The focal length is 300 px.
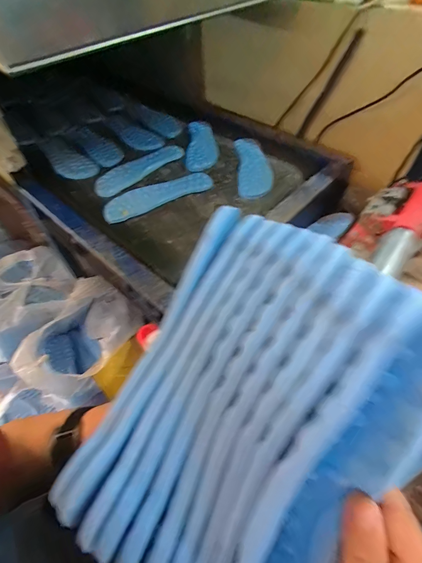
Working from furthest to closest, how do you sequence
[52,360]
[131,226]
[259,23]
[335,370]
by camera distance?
[52,360], [259,23], [131,226], [335,370]

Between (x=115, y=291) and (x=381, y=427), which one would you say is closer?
(x=381, y=427)

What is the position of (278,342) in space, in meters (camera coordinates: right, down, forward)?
(0.039, 0.036, 0.176)

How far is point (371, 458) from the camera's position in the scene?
6.44 inches

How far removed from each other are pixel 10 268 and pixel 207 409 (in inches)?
37.15

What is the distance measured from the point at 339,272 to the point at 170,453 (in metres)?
0.15

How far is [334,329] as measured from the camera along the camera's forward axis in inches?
6.42

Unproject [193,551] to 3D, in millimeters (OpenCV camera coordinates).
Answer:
(-11, 164, 183)

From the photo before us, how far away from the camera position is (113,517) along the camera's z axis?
0.19 m

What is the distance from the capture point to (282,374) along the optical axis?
0.560 ft

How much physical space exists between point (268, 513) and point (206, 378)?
0.264ft

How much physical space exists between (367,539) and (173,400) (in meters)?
0.13

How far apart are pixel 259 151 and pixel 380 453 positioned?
0.72 m

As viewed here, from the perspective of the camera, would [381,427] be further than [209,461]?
No

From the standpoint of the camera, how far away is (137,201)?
639 mm

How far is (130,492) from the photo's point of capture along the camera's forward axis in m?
0.19

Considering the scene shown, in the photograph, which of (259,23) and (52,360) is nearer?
(259,23)

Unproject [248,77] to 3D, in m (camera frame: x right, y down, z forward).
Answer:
(0.104, -0.563, 0.832)

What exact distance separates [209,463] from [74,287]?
84.4cm

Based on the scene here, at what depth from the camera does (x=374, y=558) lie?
154 mm

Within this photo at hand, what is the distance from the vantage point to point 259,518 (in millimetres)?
170

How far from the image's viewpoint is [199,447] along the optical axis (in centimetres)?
19.2

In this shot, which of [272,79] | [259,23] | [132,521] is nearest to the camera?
[132,521]
